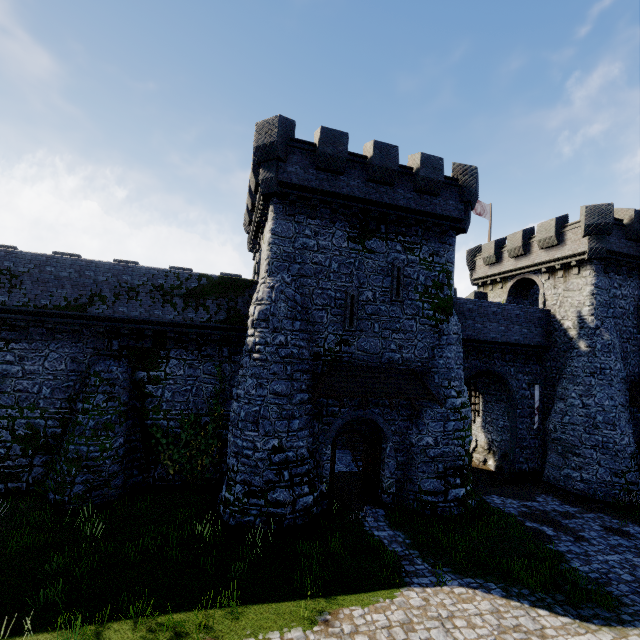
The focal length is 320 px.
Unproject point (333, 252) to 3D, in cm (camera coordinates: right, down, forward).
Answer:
(64, -318, 1507)

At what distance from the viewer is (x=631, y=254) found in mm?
19844

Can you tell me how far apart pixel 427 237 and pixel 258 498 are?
1418 centimetres

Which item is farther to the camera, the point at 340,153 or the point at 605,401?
the point at 605,401

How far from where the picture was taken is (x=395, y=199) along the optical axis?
1559 centimetres

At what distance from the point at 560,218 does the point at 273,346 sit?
2146 centimetres

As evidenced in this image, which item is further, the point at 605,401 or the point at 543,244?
the point at 543,244

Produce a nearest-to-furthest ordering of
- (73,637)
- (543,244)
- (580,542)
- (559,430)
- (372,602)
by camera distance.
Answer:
(73,637) → (372,602) → (580,542) → (559,430) → (543,244)

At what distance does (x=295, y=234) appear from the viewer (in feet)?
48.0

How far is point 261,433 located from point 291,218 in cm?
938

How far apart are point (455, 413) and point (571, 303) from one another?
1247 centimetres

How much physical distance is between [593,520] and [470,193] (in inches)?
664

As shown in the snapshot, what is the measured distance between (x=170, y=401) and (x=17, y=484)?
22.3 feet

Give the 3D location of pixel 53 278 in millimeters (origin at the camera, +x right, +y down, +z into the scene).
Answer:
(-11809, -1839, 14180)

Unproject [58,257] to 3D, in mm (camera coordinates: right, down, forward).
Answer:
(-11670, -2789, 14281)

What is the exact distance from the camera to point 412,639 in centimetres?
770

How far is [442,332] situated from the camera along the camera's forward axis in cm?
1636

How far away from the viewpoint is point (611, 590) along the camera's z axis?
10.4 metres

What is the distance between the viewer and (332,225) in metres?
15.1

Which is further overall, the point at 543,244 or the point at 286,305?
the point at 543,244

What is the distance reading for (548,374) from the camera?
861 inches

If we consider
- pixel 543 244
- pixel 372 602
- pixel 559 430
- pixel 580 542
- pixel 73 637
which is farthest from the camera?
pixel 543 244

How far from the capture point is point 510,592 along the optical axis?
9.73 m
